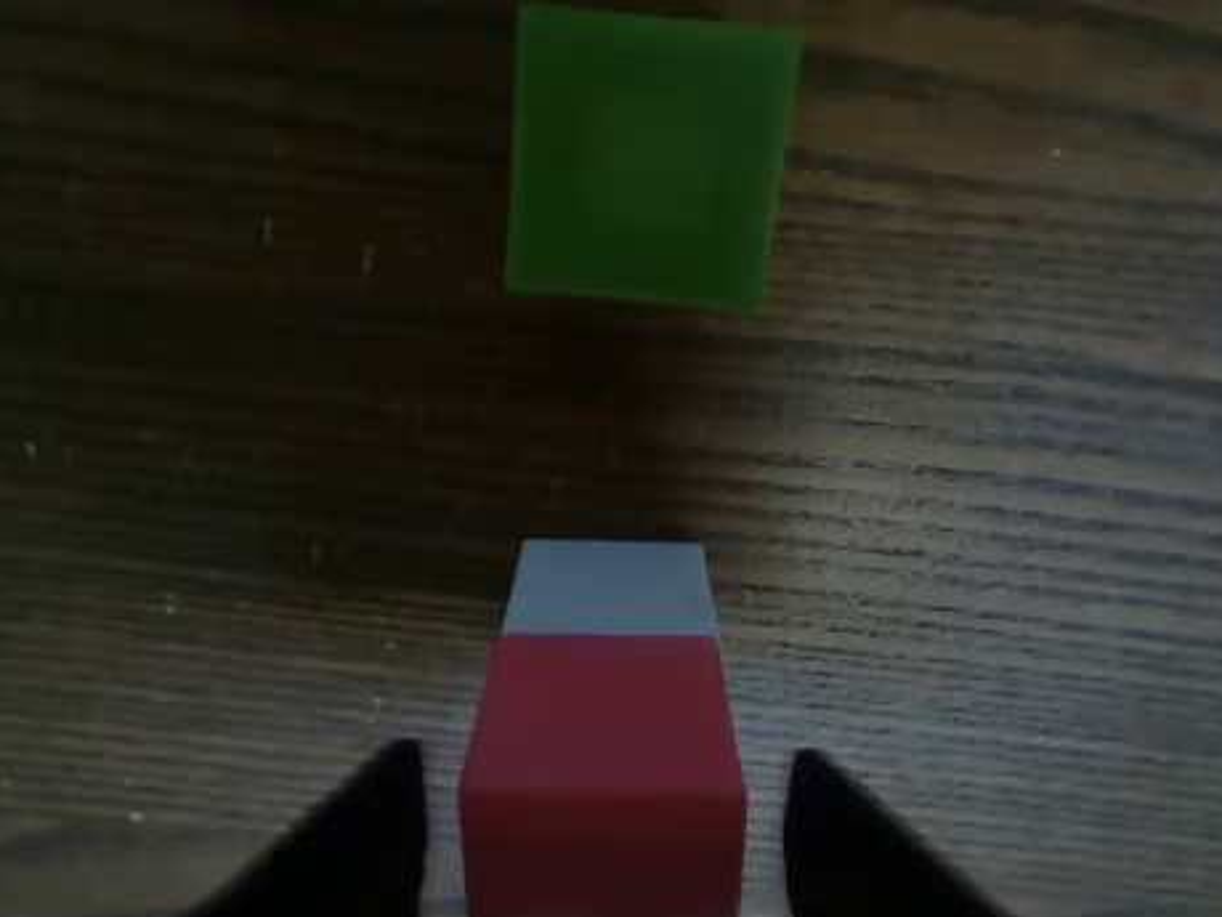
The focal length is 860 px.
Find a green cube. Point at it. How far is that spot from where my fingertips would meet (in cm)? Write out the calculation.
Where the fingertips would meet: pixel (596, 799), depth ≈ 9.6 cm
Green cube: pixel (652, 97), depth ≈ 8.0 cm
Forward = object depth − fingertip depth = 8.0 − 9.6 = -1.6 cm
Right of the fingertips ≈ 0.5 cm
Down from the fingertips ≈ -7.1 cm
Total distance = √(forward² + right² + down²) = √((-1.6)² + 0.5² + (-7.1)²) = 7.3 cm
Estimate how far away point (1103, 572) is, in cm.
12.6
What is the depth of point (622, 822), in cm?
7.6
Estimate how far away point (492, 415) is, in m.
0.119
